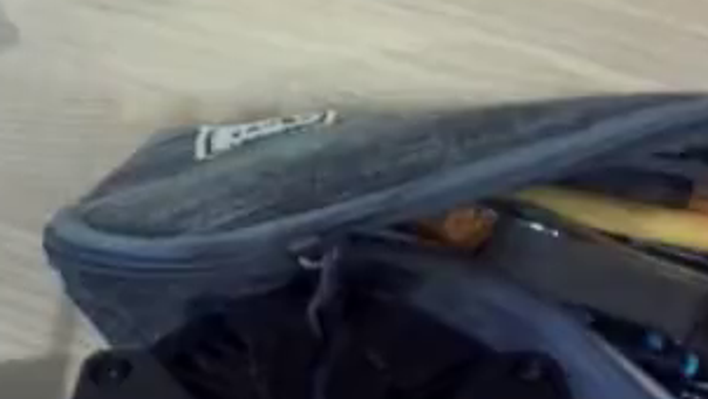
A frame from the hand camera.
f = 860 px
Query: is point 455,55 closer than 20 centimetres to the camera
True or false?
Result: False
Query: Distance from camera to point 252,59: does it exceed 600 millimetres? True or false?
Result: False
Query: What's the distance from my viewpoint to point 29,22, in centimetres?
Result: 26.7 centimetres
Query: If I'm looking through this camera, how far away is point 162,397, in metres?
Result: 0.139 metres
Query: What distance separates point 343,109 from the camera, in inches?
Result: 10.4 inches
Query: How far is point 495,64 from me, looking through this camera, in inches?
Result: 10.4 inches
